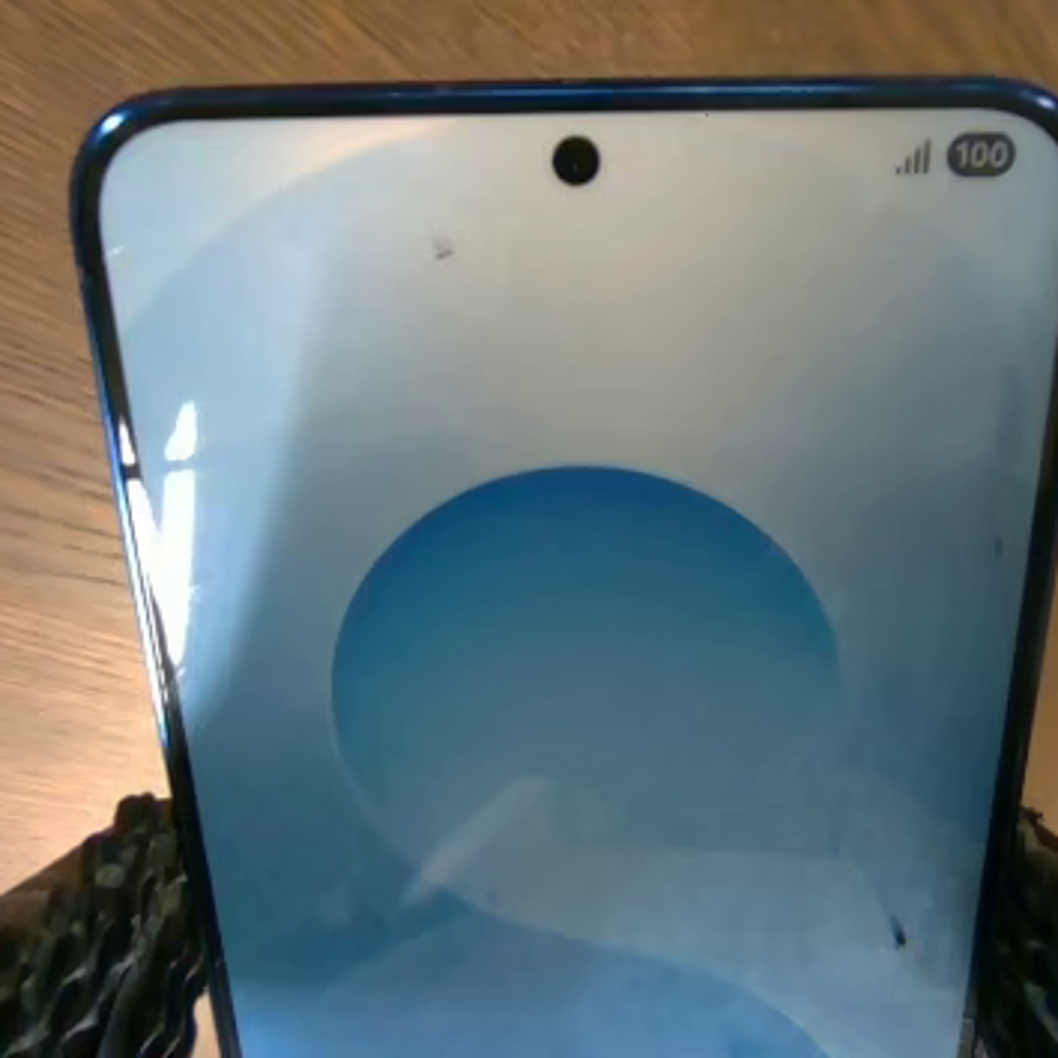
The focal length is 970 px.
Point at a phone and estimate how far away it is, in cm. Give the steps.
Location: (590, 360)
Edges: (132, 569), (1050, 569)
Size in the image = 1050 - 132 = 918 px
Physical size: about 7.2 cm
Depth = focal length * physical size / size in the image = 970 * 7.2 / 918 = 7.6 cm
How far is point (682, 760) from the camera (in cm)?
8.1
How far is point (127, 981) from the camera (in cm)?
7.7
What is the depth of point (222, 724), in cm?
8.0
